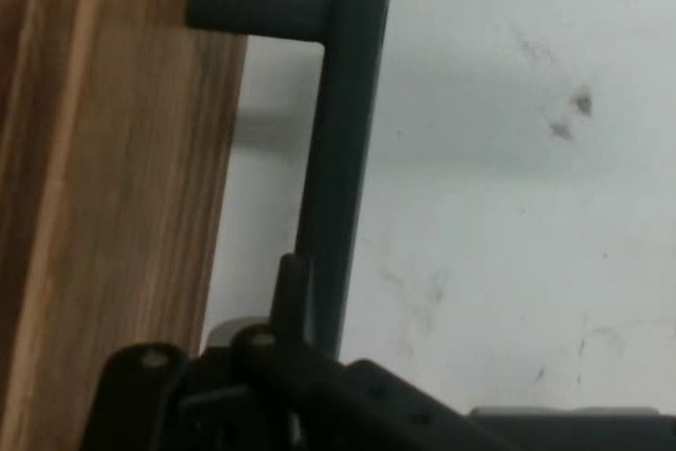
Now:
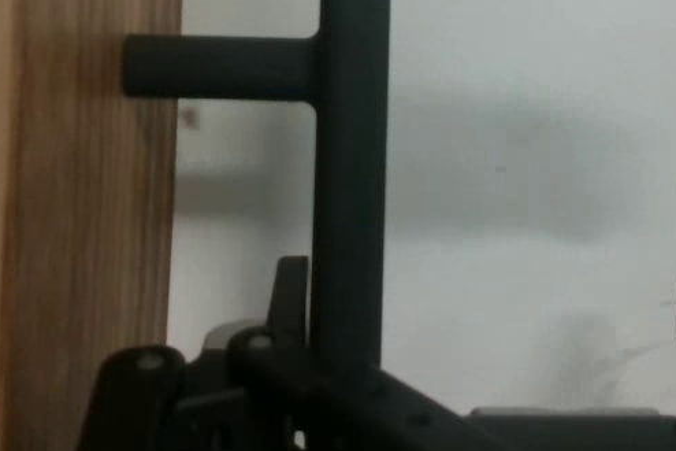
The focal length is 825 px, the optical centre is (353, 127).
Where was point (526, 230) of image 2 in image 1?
out of view
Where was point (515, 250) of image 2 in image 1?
out of view
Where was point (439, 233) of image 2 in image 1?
out of view
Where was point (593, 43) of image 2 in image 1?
out of view
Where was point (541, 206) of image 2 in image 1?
out of view
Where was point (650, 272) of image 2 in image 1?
out of view
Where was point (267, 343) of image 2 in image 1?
on the gripper
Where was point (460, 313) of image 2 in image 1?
out of view
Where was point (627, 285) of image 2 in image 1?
out of view
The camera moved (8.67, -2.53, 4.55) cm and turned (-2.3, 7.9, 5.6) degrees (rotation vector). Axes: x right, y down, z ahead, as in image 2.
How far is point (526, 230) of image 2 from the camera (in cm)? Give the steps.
In image 1: out of view, so can't triangulate
Depth by eye ≈ 24.7 cm
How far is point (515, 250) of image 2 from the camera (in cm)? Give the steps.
In image 1: out of view, so can't triangulate
Depth by eye ≈ 24.6 cm
